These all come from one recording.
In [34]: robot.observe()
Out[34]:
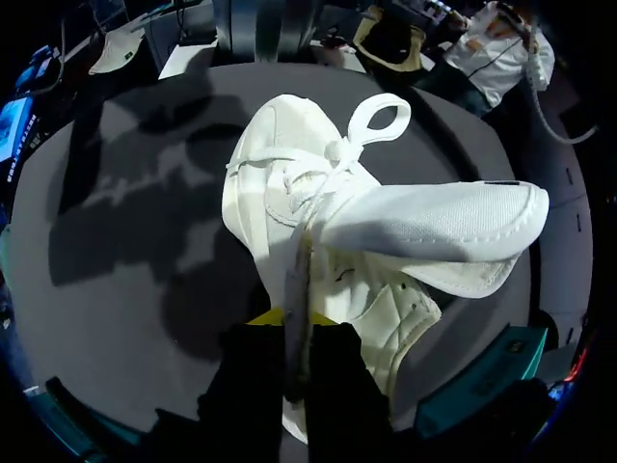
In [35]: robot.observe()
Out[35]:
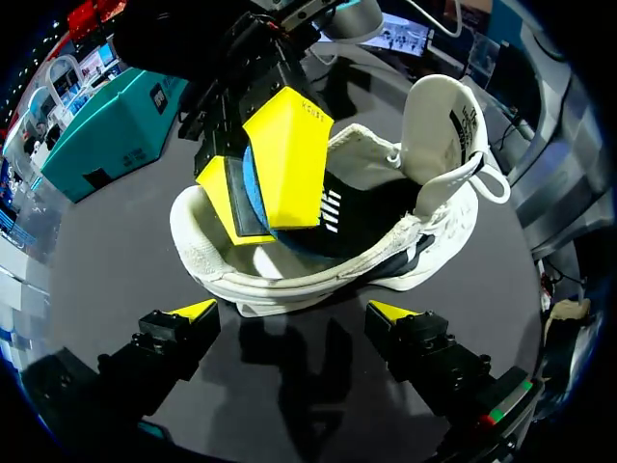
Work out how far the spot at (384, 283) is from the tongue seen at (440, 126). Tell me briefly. Looks like 5.5 inches.
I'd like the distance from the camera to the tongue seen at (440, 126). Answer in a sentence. It's about 3.3 inches away.
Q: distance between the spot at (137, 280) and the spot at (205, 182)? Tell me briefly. Somewhere around 8.2 inches.
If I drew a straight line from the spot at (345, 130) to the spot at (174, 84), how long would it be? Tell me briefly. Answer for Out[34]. roughly 11.8 inches
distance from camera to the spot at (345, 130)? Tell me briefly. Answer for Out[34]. About 10.2 inches.
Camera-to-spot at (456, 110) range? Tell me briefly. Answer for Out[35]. About 2.6 inches.
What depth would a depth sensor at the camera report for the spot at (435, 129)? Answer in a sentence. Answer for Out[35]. The camera is 3.4 inches from the spot at (435, 129).
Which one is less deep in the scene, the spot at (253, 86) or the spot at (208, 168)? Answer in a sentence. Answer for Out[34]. Pretty sure it's the spot at (208, 168).
